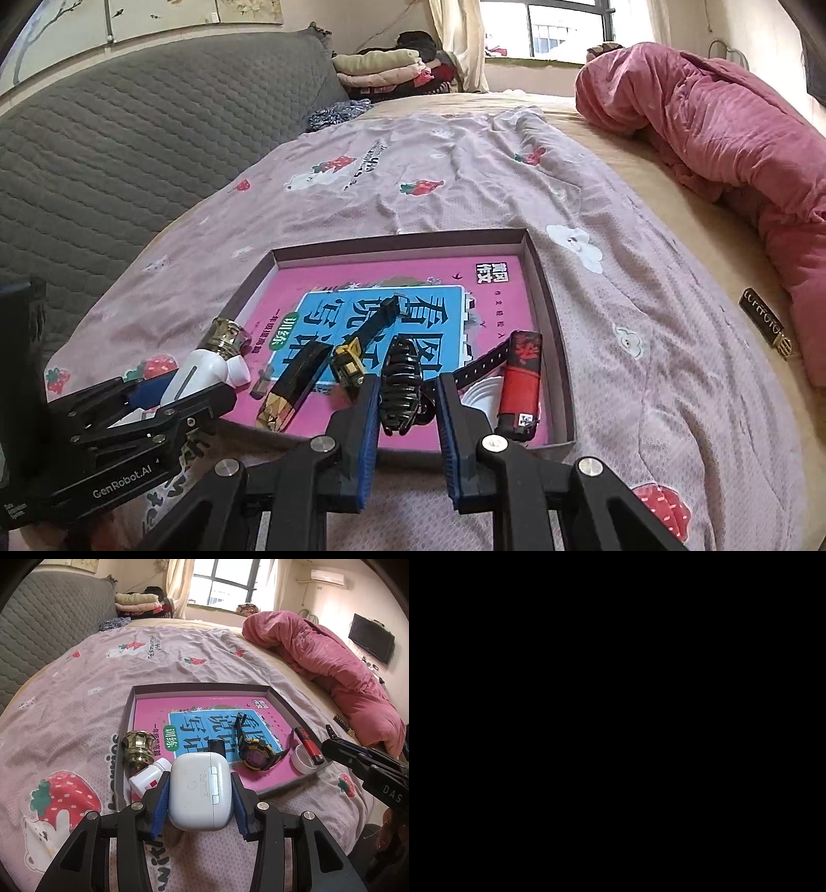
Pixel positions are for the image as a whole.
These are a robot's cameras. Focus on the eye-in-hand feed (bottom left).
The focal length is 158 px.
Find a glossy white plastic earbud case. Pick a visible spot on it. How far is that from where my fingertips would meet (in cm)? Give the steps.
Where the fingertips would meet: at (202, 775), depth ≈ 13.1 cm
Glossy white plastic earbud case: at (199, 791), depth ≈ 9.5 cm
Forward = object depth − fingertip depth = 9.5 − 13.1 = -3.6 cm
Right of the fingertips ≈ -0.1 cm
Down from the fingertips ≈ 0.1 cm
Total distance = √(forward² + right² + down²) = √((-3.6)² + (-0.1)² + 0.1²) = 3.6 cm
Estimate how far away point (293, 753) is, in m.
0.22
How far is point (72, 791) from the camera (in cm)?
13.2
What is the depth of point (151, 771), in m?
0.15
